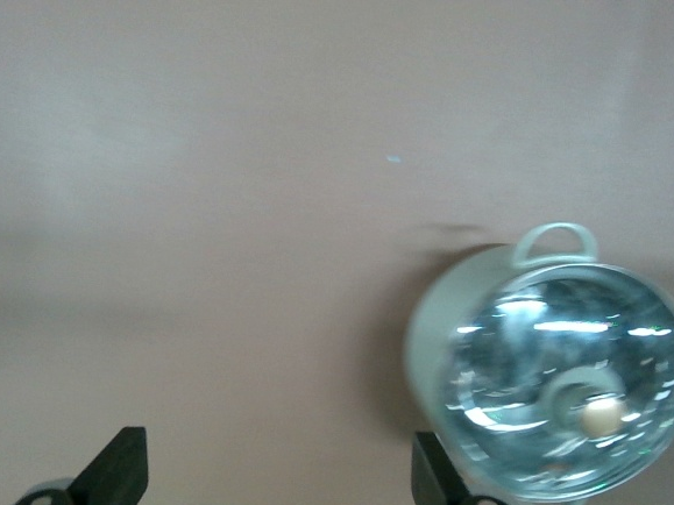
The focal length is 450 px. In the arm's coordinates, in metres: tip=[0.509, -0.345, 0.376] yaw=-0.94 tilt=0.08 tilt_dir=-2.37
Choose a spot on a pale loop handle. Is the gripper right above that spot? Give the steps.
Pale loop handle: at (523, 261)
Going straight down, the gripper lands at: (296, 282)
Error right in the image ~ 0.219 m
Error up in the image ~ 0.034 m
Image right, in the arm's axes = (cos(yaw), sin(yaw)) = (cos(-0.94), sin(-0.94)) = (0.590, -0.808)
Image up, in the arm's axes = (-sin(yaw), cos(yaw)) = (0.808, 0.590)
Move = error right * image right + error up * image up = 0.219 * (0.590, -0.808) + 0.034 * (0.808, 0.590) = (0.157, -0.157) m
New position = tip + move = (0.509, -0.345) + (0.157, -0.157) = (0.666, -0.502) m
Length of the move = sqrt(0.157**2 + (-0.157)**2) = 0.222 m
Lined up (within 0.02 m)? 0.222 >= 0.02, so no
